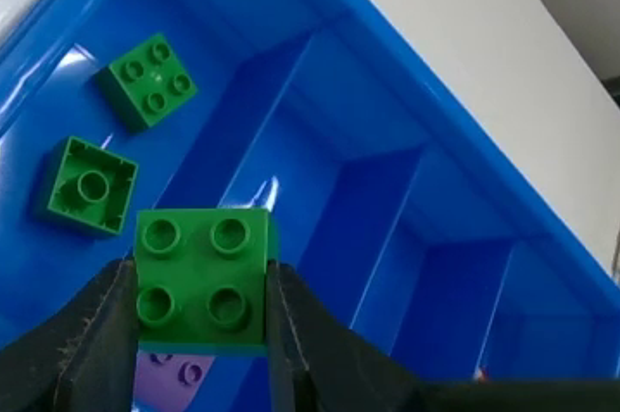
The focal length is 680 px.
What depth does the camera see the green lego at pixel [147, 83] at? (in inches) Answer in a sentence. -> It's 11 in away.
